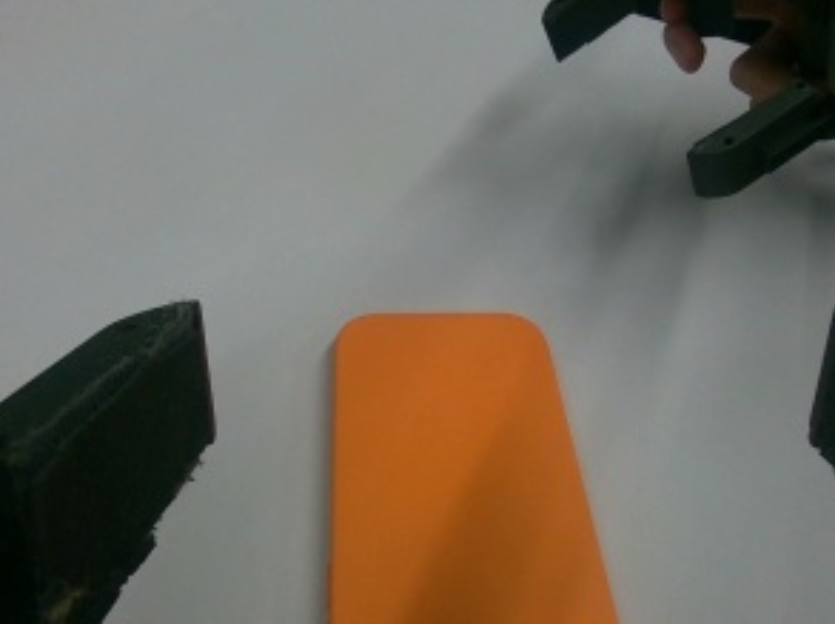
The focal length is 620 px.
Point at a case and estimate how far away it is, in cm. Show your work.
Position in the image: (457, 465)
Opposite edges: (332, 468), (579, 468)
Apparent size = 579 - 332 = 247 px
True size ~ 7.5 cm
Depth = focal length * true size / apparent size = 620 * 7.5 / 247 = 18.8 cm
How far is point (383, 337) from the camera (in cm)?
21.4
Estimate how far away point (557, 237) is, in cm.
27.6
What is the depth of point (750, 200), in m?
0.311
